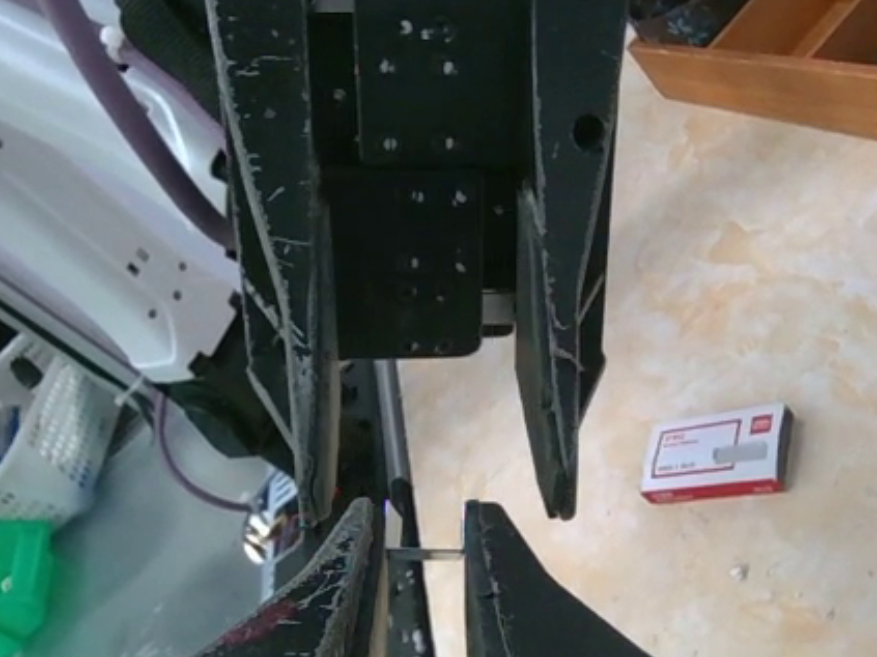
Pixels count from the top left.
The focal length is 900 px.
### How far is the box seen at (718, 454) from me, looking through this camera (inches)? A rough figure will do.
16 in

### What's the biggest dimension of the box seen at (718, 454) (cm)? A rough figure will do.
7 cm

